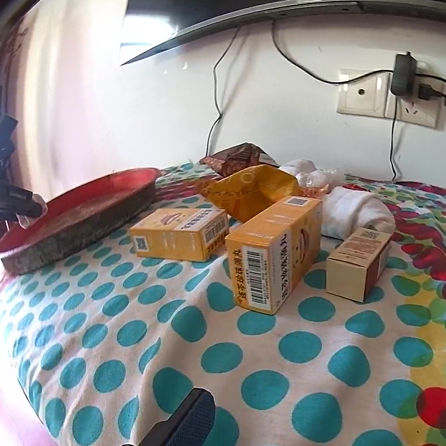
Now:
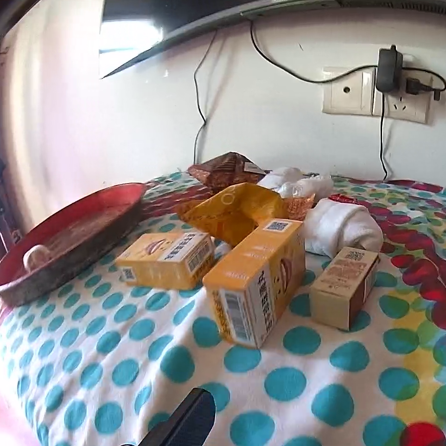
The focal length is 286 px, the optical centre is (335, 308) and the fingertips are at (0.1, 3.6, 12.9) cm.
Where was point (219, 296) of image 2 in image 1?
[240, 255]
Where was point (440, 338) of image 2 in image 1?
out of view
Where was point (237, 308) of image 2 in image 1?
[258, 266]
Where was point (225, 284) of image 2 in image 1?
[247, 242]
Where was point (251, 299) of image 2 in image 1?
[273, 259]
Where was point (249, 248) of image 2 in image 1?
[271, 216]
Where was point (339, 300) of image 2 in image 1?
[356, 268]
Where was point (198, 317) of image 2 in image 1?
[212, 282]
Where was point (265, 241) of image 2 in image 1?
[286, 212]
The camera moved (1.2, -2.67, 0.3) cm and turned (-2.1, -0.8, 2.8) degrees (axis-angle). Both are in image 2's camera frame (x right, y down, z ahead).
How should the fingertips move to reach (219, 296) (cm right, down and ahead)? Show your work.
Match in image 1: (240, 255)
Lens distortion: small
Corrected for the turn = (240, 255) rotated by (2.1, 0.8, -2.8) degrees = (241, 249)
Disparity in y = 249 - 296 = -47 px
Pixels from centre = 249 - 308 = -59 px
Depth = (focal length * move down - pixels from centre * move ahead) / disparity = (286 * (-2.67) - (-59) * 0.3) / (-47) = (-763.62 - (-17.7)) / (-47) = -745.92 / (-47) = 15.9 cm
Right of the camera ~ -6.9 cm
Down from the camera ~ -0.7 cm
From the fingertips = (right, down, depth) - fingertips = (-6.9, -0.7, 15.9) - (0.1, 3.6, 12.9) = (-7.0, -4.3, 3.0) cm
Between the fingers? no
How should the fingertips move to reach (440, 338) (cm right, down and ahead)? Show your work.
Match in image 1: out of view, so can't triangulate
Depth ~ 17.5 cm
Right of the camera ~ 6.8 cm
Down from the camera ~ 1.9 cm
From the fingertips = (right, down, depth) - fingertips = (6.8, 1.9, 17.5) - (0.1, 3.6, 12.9) = (6.7, -1.7, 4.6) cm
Between the fingers? no
